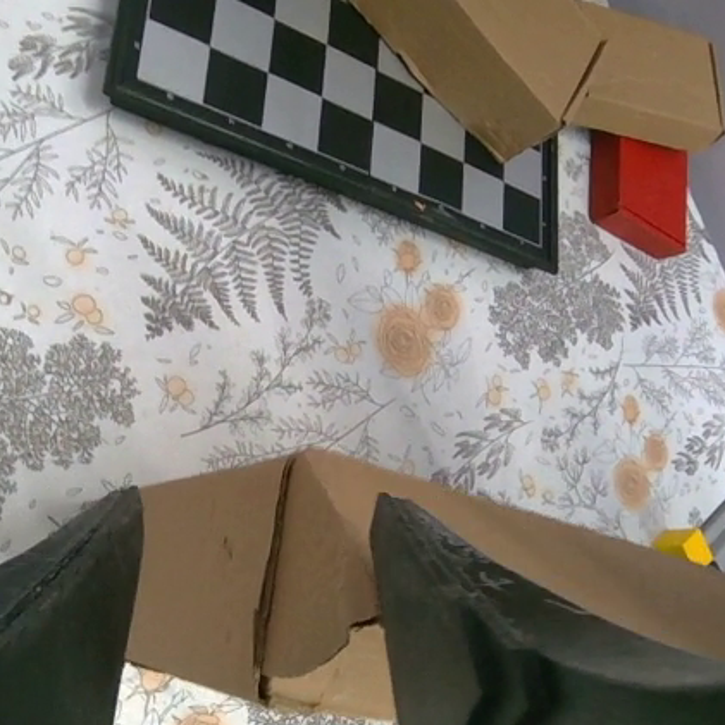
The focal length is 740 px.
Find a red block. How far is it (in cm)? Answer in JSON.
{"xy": [639, 171], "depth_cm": 55.7}
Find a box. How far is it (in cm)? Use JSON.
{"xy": [254, 620], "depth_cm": 18.4}
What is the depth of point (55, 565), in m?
0.102
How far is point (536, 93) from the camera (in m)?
0.438
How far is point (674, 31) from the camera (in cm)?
55.1
